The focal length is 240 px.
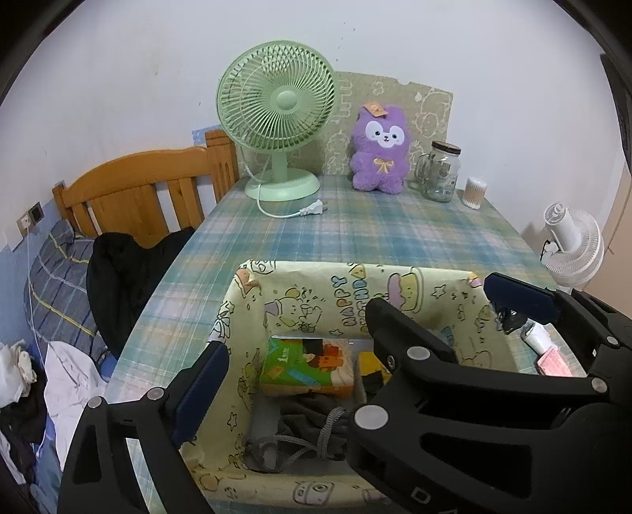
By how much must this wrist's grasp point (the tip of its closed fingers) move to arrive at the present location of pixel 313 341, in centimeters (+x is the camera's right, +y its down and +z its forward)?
(-0.4, 2.1, 7.4)

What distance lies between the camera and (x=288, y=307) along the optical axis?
202 millimetres

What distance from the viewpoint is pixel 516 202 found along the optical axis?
590 millimetres

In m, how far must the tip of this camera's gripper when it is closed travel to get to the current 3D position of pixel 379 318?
0.04

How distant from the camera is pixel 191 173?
0.57 metres

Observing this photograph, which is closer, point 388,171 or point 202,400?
point 202,400

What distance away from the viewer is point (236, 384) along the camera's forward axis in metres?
0.14

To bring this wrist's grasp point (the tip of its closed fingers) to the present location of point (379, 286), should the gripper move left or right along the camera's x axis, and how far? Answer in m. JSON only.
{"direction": "right", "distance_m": 0.047}

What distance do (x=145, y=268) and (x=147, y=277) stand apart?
40 millimetres

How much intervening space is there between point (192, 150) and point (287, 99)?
0.36 metres

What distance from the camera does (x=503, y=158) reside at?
50.6cm

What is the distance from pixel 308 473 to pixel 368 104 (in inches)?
25.37

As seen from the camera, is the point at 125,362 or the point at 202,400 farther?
the point at 125,362

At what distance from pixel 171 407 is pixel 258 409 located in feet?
0.43

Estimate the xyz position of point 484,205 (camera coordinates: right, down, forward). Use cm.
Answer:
(46.0, -19.9, 53.7)

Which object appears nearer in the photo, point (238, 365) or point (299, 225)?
point (238, 365)

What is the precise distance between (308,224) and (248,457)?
35.4cm

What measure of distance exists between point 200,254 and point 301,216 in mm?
190

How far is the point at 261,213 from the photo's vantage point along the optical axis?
1.441 feet

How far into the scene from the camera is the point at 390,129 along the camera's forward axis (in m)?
0.46

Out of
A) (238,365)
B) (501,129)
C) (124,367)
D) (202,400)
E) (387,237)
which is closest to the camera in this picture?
(202,400)

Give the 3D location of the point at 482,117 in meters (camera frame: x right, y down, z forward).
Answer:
(0.445, -0.434, 0.440)

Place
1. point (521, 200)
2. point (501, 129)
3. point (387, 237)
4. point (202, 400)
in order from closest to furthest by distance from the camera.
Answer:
point (202, 400) → point (387, 237) → point (501, 129) → point (521, 200)

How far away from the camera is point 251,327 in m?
0.18

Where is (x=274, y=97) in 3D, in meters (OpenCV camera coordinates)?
(-0.069, -0.283, 0.302)

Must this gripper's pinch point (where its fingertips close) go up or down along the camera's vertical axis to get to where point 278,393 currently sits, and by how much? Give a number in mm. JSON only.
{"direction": "down", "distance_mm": 54}

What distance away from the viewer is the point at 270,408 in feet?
0.59
